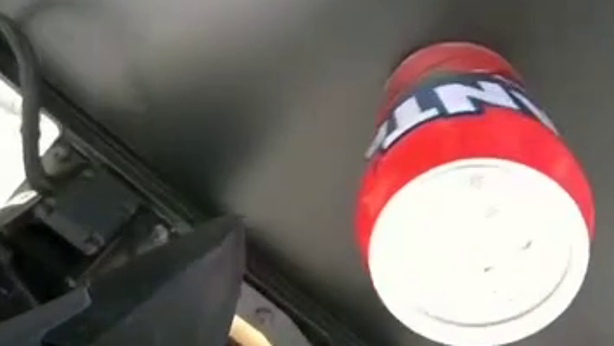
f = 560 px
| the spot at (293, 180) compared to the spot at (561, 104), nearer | the spot at (561, 104) |
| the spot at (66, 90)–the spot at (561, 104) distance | 23.5 centimeters |
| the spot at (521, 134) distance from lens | 13.7 centimeters |
